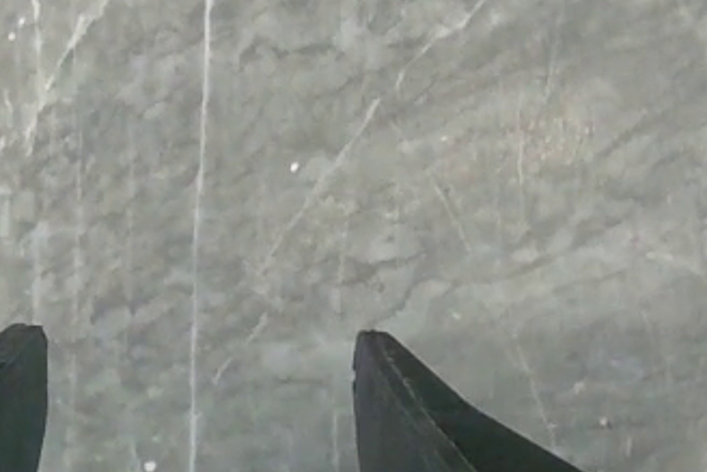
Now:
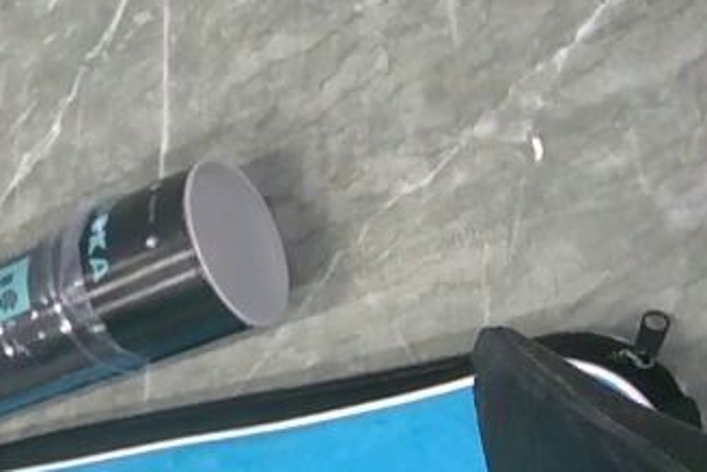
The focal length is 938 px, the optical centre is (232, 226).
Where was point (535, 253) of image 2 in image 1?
[570, 93]
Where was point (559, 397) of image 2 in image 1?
on the gripper
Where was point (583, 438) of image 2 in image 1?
on the gripper
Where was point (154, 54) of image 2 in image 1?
out of view
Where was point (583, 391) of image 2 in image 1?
on the gripper
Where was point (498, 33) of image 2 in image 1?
out of view
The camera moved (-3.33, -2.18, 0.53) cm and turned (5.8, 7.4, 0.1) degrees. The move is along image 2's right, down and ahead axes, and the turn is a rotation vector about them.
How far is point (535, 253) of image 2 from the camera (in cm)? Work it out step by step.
Match in image 1: (570, 93)
Lens distortion: small
With the camera's turn undone = (570, 93) rotated by (-5.8, -7.4, -0.1) degrees = (436, 192)
Shift in x = 436 - 535 = -99 px
Pixels from centre = 436 - 232 = 204 px
Depth = (focal length * move right - pixels from centre * move ahead) / shift = (938 * (-3.33) - 204 * 0.53) / (-99) = (-3123.54 - 108.12) / (-99) = -3231.66 / (-99) = 32.6 cm
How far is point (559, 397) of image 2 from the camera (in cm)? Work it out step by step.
Match in image 1: it moves with the camera, so can't triangulate
Depth by eye ~ 11.1 cm
